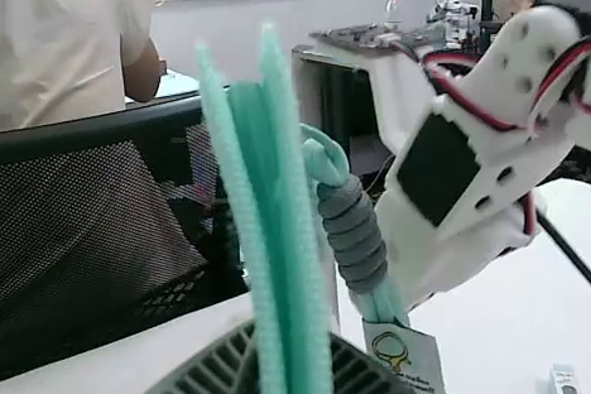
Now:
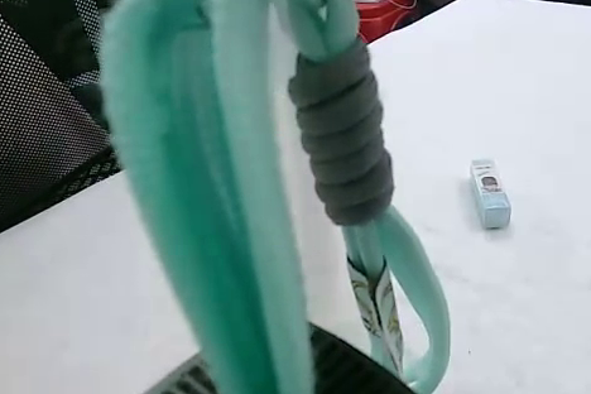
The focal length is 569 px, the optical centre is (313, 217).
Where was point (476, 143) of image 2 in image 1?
[556, 342]
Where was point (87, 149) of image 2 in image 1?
[177, 265]
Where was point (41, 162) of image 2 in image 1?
[133, 271]
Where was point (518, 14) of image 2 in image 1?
out of view
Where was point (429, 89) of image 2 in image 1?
[512, 273]
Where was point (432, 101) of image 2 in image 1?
[513, 287]
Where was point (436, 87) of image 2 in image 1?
[518, 273]
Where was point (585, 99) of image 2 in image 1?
out of view
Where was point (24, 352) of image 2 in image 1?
out of view
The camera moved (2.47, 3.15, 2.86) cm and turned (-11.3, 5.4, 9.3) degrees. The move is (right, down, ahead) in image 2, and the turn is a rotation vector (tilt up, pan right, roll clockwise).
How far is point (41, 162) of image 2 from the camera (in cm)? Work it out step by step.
Same point in image 1: (133, 271)
Lens distortion: small
With the camera's turn undone = (133, 271) rotated by (11.3, -5.4, -9.3) degrees = (75, 193)
Disparity in x = 75 - 41 = 34 px
Pixels from centre = 75 - 313 = -238 px
Depth = (focal length * move right - pixels from centre * move ahead) / disparity = (569 * 2.47 - (-238) * 2.86) / 34 = (1405.43 - (-680.68)) / 34 = 2086.11 / 34 = 61.4 cm
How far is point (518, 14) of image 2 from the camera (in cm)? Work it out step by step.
Same point in image 1: out of view, so can't triangulate
Depth ≈ 53.5 cm
